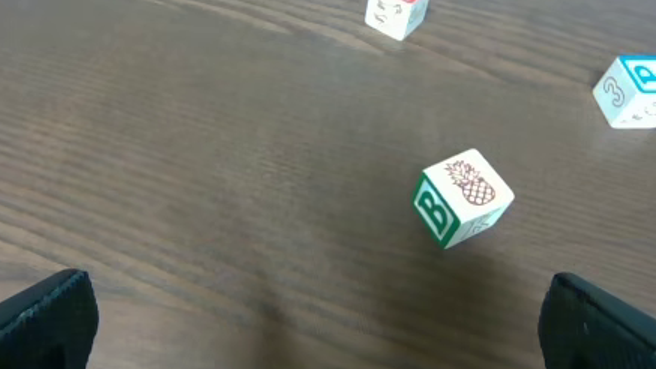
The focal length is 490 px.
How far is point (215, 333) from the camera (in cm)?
19.8
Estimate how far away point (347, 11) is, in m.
0.333
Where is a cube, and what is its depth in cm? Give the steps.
Location: (463, 194)
Endpoints: (424, 219), (496, 173)
Size in the image = √((496 − 424)² + (219 − 173)²) = 85 px
True size ≈ 3.9 cm
Depth = focal length × true size / size in the image = 490 × 3.9 / 85 = 22.5 cm
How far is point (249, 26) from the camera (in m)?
0.317
